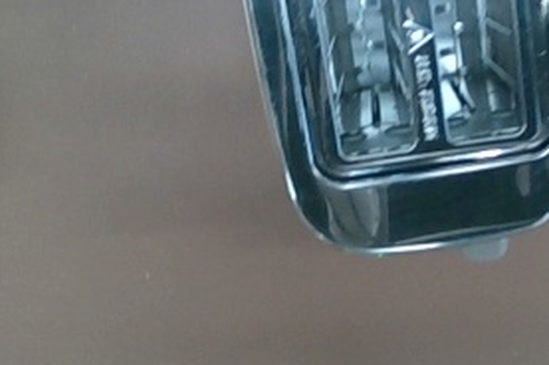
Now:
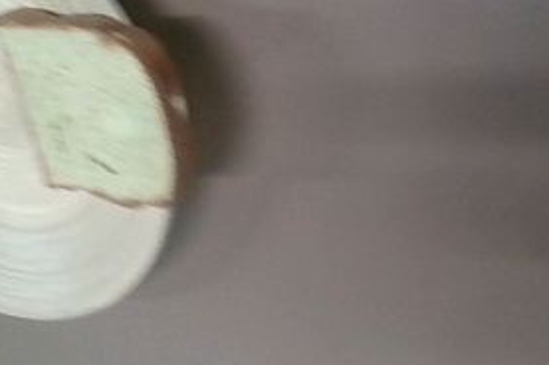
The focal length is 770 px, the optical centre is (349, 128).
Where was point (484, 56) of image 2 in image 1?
[100, 71]
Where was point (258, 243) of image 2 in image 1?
out of view
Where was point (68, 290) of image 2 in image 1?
out of view
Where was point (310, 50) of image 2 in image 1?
out of view
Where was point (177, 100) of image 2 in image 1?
out of view
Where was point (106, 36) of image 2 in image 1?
out of view
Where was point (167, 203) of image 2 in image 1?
out of view
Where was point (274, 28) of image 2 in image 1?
out of view
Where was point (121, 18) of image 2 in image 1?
out of view
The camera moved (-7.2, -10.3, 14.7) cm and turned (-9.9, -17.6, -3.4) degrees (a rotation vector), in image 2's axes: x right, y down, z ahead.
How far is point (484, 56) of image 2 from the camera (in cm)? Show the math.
In image 1: (100, 71)
Lens distortion: small
Corrected for the turn = (100, 71) rotated by (9.9, 17.6, 3.4) degrees = (349, -68)
Disparity in x = 349 - 484 = -135 px
Pixels from centre = 349 - 349 = 0 px
Depth = (focal length · move right - pixels from centre · move ahead) / disparity = (770 · (-7.2) - 0 · 14.7) / (-135) = (-5544 - 0) / (-135) = -5544 / (-135) = 41.1 cm
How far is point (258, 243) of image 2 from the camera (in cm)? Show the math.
In image 1: out of view, so can't triangulate
Estimated depth ≈ 50.2 cm
